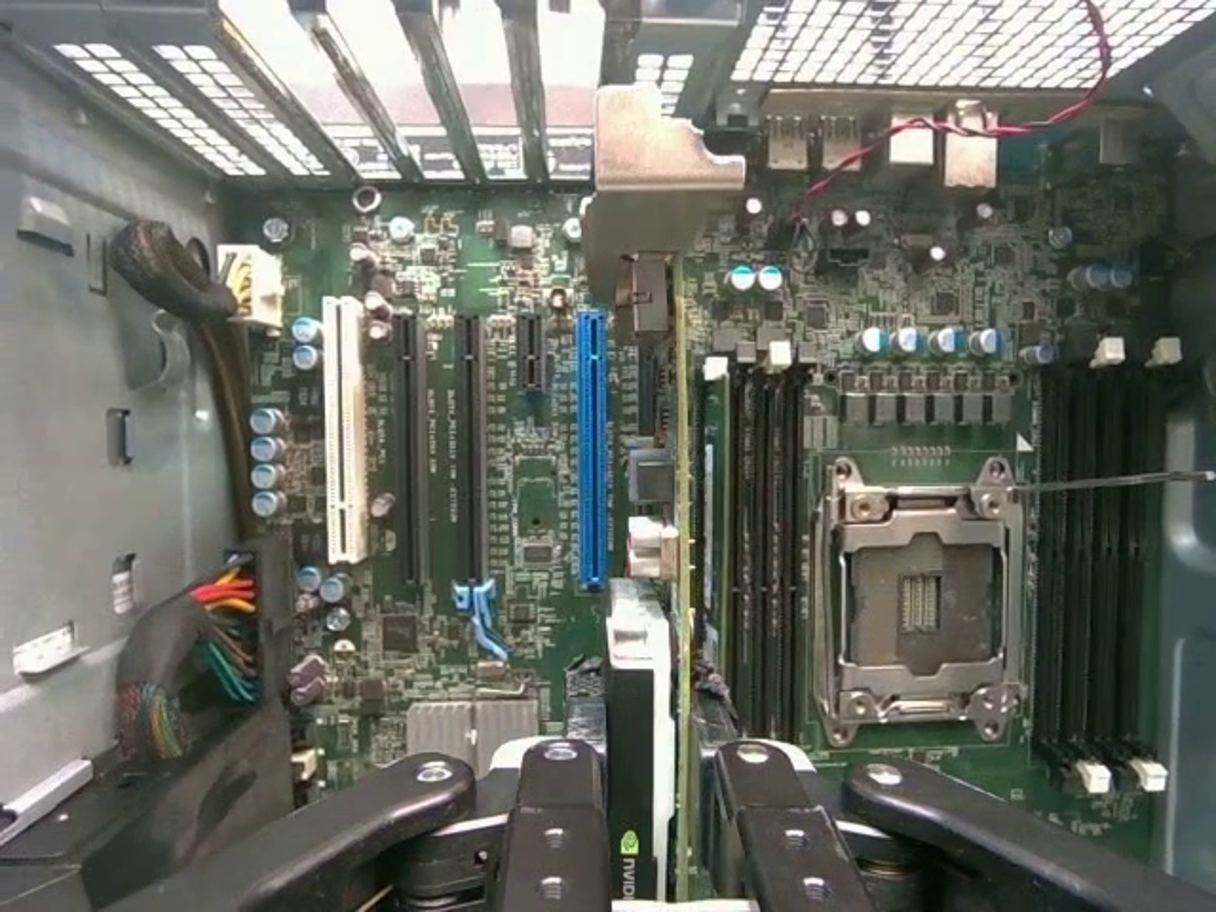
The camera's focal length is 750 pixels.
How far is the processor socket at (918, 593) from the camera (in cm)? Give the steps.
True size ≈ 8.3 cm
Edges: (918, 487), (918, 721)
Apparent size = 721 - 487 = 234 px
Distance = focal length · true size / apparent size = 750 · 8.3 / 234 = 26.6 cm
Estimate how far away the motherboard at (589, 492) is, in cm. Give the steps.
True size ≈ 30.0 cm
Edges: (254, 481), (1118, 511)
Apparent size = √((1118 - 254)² + (511 - 481)²) = 865 px
Distance = focal length · true size / apparent size = 750 · 30.0 / 865 = 26.0 cm
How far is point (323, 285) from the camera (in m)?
0.25
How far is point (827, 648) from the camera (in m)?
0.26
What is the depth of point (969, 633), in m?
0.27
